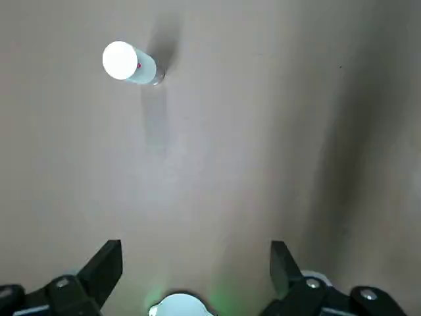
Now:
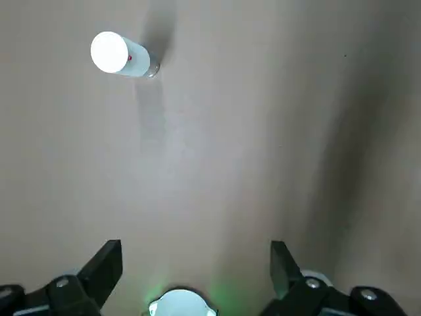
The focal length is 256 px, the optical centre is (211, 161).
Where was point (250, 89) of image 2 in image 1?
[251, 98]
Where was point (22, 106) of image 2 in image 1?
[31, 111]
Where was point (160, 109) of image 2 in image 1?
[165, 115]
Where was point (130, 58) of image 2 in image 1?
[139, 66]
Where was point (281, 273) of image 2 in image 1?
on the gripper
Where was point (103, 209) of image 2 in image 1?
[106, 211]
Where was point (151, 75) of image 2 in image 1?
[156, 83]
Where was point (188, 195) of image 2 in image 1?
[190, 199]
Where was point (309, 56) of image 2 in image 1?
[307, 67]
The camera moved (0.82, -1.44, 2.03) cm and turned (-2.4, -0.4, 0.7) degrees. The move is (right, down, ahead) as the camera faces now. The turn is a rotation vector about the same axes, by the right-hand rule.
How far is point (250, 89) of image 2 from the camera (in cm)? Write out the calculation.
Match in image 1: (251, 98)
Lens distortion: small
With the camera's turn undone = (251, 98) rotated by (2.4, 0.4, -0.7) degrees = (252, 86)
Disparity in y = 86 - 89 = -3 px, too small to triangulate
Depth by eye ≈ 55.9 cm
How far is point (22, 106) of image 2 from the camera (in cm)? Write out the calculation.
Match in image 1: (31, 111)
Lens distortion: small
With the camera's turn undone = (31, 111) rotated by (2.4, 0.4, -0.7) degrees = (31, 102)
Disparity in x = 31 - 22 = 9 px, too small to triangulate
Depth by eye ≈ 60.3 cm
